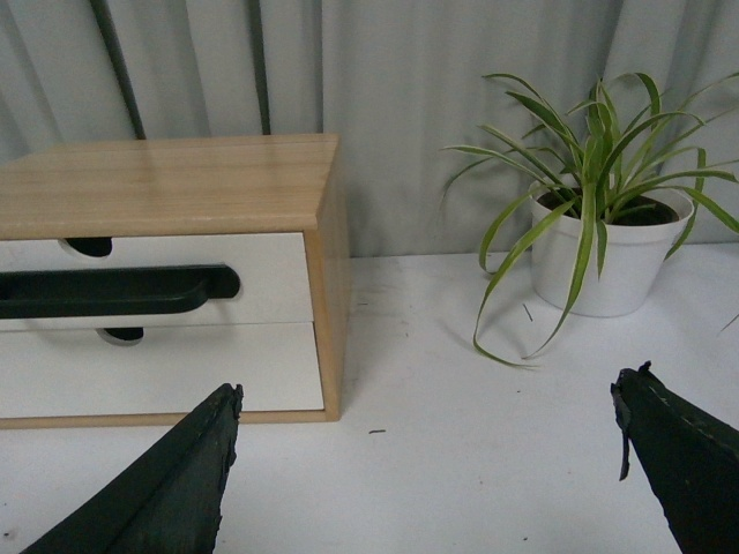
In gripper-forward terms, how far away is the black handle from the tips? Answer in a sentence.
The approach depth from the fingertips to the black handle is about 211 millimetres.
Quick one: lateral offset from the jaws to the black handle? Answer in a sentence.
The off-center distance of the black handle from the gripper centerline is 190 millimetres to the left.
